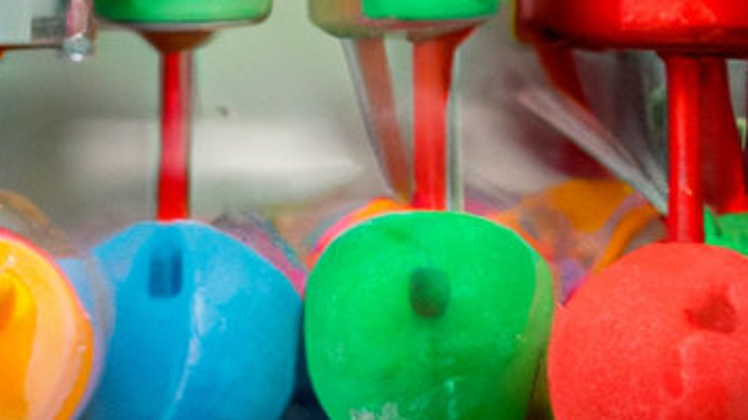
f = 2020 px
- Give an estimate of the overall length of the red plastic stick at (683, 148). Use centimetres. Answer in JSON.
- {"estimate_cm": 4.9}
- To pick up the red plastic stick at (683, 148), how wide is it across? Use centimetres. Answer in JSON.
- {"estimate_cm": 0.8}
- I'd like the distance from the camera to the red candy apple at (679, 374). Use centimetres. Answer in JSON.
- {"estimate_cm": 48.8}
- Find the real distance, not the image one, between the red candy apple at (679, 374) and the red plastic stick at (683, 148). Use centimetres. Answer in JSON.
- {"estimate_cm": 8.2}
- Could you estimate how far the red plastic stick at (683, 148) is from the camera? Use centimetres. Answer in JSON.
- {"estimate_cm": 54.0}
